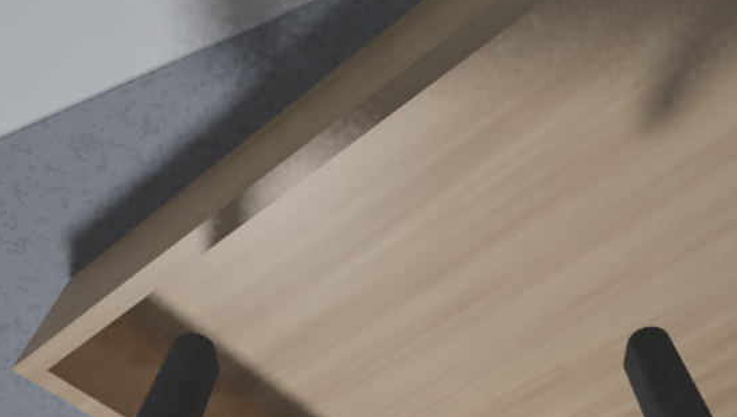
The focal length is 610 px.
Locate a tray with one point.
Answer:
(597, 203)

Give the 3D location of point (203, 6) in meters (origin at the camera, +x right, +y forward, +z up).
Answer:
(-0.032, 0.122, 0.040)

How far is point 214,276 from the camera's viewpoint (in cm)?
15.4

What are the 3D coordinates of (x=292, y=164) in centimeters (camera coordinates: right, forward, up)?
(-1.3, 10.8, 0.8)

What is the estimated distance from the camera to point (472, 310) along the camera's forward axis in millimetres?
161

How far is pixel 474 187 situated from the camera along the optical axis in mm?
140

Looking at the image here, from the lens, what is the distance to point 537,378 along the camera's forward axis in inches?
6.90

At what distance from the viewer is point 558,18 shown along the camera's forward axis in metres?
0.118

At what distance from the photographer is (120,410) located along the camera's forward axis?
143 mm

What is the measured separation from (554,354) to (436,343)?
3.4 cm

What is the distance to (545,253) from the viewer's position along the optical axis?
150 millimetres

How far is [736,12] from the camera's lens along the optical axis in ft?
0.384
